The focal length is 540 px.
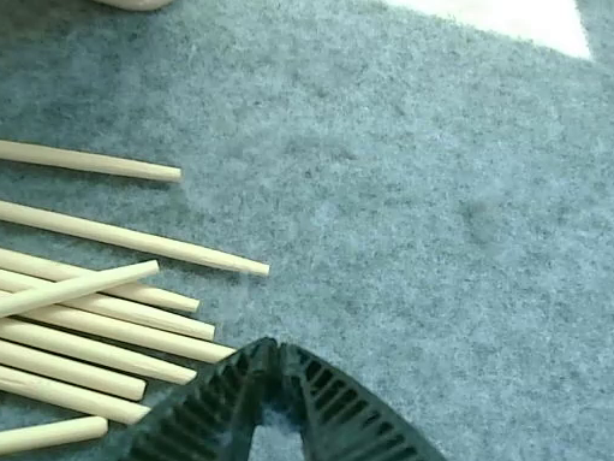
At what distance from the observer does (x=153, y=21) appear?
210mm

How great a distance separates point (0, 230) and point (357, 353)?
4.53 inches

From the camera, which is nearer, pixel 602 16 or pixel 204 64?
pixel 204 64

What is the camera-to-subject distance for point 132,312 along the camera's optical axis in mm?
157

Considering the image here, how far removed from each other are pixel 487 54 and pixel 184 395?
208mm

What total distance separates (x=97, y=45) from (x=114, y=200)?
0.208ft

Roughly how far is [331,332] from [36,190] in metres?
0.10

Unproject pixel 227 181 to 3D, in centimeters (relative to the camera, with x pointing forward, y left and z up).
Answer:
(18.8, 2.7, 1.7)

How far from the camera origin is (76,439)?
0.14 m

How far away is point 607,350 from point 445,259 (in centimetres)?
6.7

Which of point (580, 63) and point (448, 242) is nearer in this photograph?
point (448, 242)

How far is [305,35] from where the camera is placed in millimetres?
225

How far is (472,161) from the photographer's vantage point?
21.7 centimetres

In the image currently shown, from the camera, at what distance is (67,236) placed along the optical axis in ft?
0.55

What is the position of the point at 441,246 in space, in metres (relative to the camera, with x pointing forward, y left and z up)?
(0.197, -0.049, -0.006)

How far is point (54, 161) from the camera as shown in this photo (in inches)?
6.79

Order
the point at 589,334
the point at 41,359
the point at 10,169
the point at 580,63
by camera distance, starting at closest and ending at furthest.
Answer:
the point at 41,359 < the point at 10,169 < the point at 589,334 < the point at 580,63

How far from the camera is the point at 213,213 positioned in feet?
0.60

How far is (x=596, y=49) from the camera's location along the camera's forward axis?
0.872 feet

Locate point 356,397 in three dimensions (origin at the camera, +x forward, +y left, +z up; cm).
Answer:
(10.5, -1.0, -3.3)

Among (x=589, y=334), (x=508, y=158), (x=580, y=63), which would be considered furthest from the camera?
(x=580, y=63)

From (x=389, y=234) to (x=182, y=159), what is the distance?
7.7 cm

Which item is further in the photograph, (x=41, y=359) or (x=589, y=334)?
(x=589, y=334)
